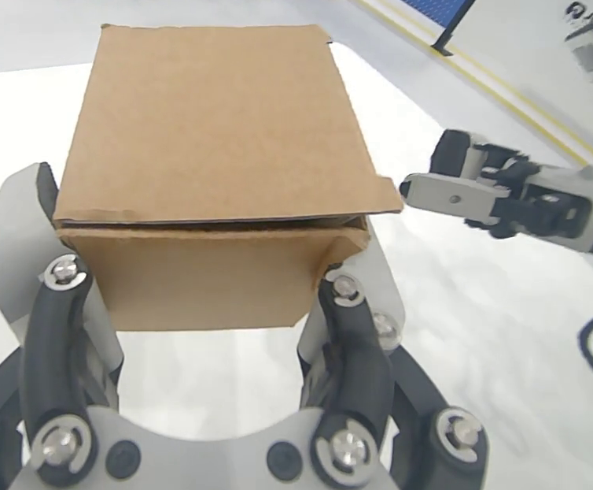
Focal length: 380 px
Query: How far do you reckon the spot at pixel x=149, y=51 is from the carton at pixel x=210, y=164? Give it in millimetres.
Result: 50
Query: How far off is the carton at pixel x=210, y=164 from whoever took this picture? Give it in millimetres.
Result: 94
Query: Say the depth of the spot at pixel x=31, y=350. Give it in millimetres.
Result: 63
